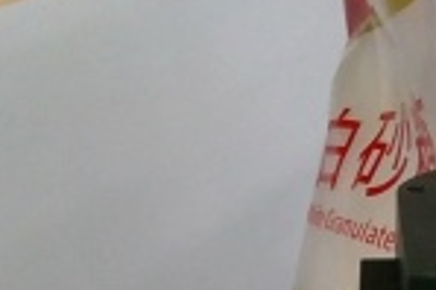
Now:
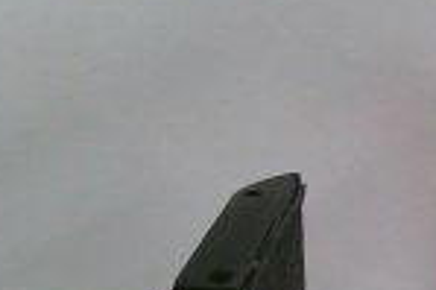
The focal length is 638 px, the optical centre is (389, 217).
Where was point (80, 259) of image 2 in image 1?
out of view
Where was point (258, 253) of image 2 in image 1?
on the gripper
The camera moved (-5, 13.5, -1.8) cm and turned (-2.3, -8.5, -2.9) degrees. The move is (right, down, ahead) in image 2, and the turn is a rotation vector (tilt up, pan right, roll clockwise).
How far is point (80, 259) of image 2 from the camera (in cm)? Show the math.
In image 1: out of view, so can't triangulate
Depth ~ 17.1 cm
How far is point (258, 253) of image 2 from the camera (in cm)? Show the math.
In image 1: it moves with the camera, so can't triangulate
Depth ~ 8.3 cm
